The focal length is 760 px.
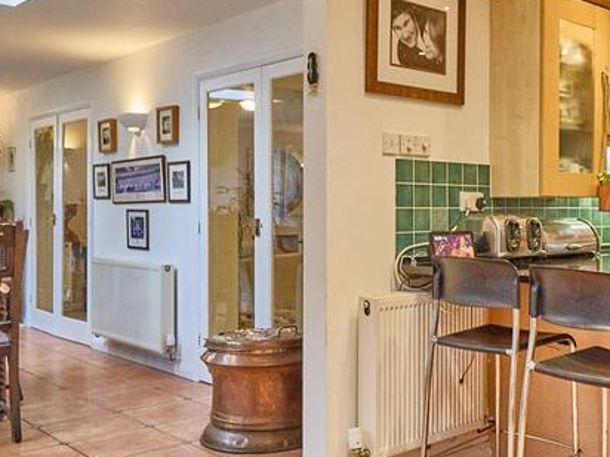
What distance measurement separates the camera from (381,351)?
9.40ft

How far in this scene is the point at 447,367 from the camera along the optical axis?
3006mm

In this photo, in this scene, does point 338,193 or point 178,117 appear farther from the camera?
point 178,117

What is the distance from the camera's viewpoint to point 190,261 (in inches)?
214

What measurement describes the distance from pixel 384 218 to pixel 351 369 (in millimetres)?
606

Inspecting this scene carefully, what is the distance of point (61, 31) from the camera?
556cm

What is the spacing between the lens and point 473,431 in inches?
123

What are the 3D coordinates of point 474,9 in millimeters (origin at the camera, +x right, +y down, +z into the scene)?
(748, -970, 3306)

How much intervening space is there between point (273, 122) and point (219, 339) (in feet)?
4.97

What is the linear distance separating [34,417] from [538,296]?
10.8 ft

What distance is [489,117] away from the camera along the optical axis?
3.38 m

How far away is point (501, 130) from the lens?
3320mm

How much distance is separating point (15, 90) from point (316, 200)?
19.8 ft

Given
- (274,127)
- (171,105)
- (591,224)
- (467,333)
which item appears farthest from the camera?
(171,105)

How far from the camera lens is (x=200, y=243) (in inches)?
210

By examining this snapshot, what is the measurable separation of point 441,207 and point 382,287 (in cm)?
46

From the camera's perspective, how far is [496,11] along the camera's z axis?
331 centimetres

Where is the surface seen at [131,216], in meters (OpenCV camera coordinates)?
(-1.26, -0.09, 6.23)

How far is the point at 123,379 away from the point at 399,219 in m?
3.03

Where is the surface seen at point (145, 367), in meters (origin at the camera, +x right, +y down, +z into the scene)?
(-1.08, 1.00, 5.84)

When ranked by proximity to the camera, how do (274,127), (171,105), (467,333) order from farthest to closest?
1. (171,105)
2. (274,127)
3. (467,333)

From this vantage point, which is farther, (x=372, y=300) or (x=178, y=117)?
(x=178, y=117)
